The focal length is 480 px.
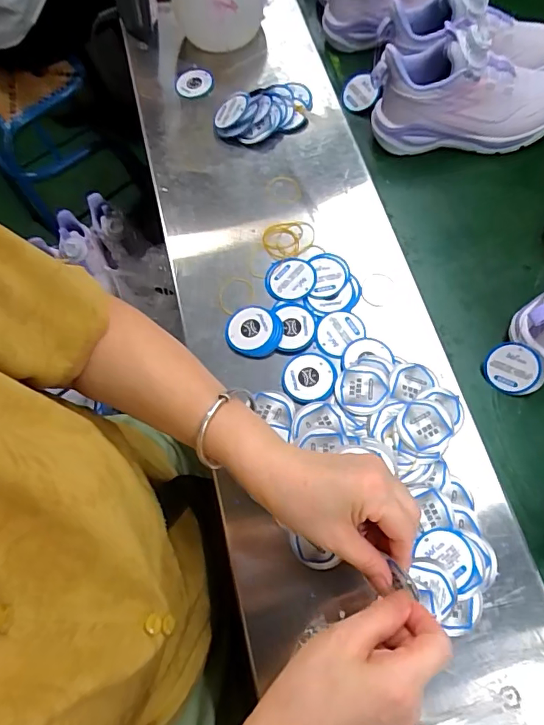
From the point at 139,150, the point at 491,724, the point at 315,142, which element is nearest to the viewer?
the point at 491,724

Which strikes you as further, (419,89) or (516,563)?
(419,89)

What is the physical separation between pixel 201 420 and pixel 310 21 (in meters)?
0.564

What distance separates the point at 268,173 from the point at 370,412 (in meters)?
0.298

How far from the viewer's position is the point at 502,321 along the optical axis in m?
0.466

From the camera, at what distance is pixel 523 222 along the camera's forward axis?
499 millimetres

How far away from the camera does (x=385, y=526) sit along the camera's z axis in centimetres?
29.7

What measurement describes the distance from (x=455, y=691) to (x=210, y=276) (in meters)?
0.415

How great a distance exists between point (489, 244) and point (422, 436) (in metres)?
0.228

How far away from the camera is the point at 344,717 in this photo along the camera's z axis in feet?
0.804

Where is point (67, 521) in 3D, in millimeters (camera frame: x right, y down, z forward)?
(-112, 89, 271)

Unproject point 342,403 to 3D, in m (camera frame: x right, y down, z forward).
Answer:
(0.065, 0.038, 0.424)

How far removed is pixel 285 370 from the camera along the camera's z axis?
448 mm

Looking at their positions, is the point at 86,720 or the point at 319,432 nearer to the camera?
the point at 86,720

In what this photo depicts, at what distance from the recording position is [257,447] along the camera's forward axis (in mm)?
324

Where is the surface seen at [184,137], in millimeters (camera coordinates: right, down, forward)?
(-97, -256, 564)

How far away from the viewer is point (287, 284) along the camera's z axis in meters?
0.480

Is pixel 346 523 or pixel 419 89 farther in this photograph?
pixel 419 89

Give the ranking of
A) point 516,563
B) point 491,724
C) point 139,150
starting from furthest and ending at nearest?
point 139,150
point 516,563
point 491,724

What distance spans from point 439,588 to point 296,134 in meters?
0.485

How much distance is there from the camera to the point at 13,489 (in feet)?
0.811

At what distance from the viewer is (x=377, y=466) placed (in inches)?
11.93

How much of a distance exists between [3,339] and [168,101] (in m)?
0.437
